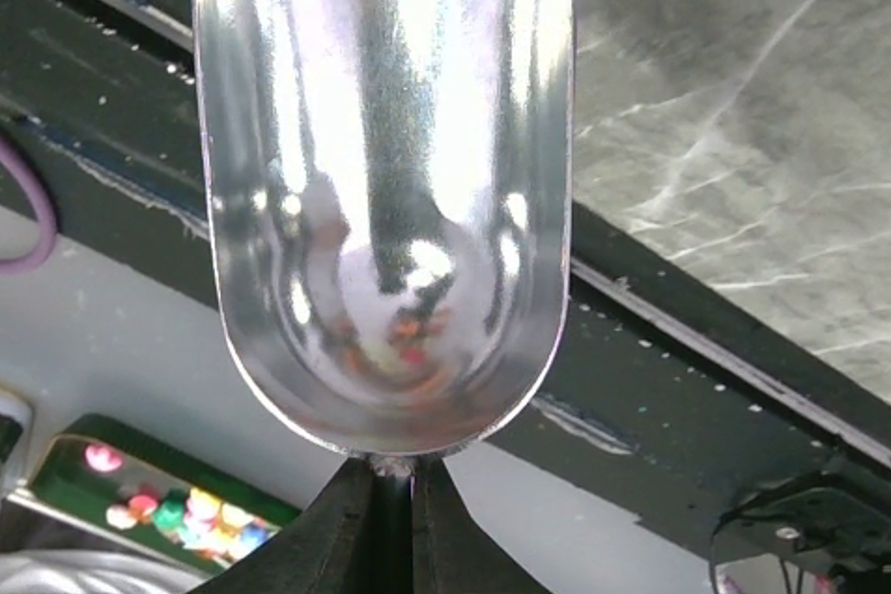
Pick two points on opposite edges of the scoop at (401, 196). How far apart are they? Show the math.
Real size: about 6.2 cm
Endpoints: (210, 196), (568, 196)
Size in the image = 568 - 210 = 358 px
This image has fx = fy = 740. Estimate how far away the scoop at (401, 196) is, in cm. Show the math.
Depth = focal length * real size / size in the image = 740 * 6.2 / 358 = 12.8 cm
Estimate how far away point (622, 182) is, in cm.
24.1
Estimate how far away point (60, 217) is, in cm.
31.7
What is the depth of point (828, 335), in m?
0.27
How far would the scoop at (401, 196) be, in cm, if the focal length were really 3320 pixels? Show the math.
Depth = focal length * real size / size in the image = 3320 * 6.2 / 358 = 57.5 cm
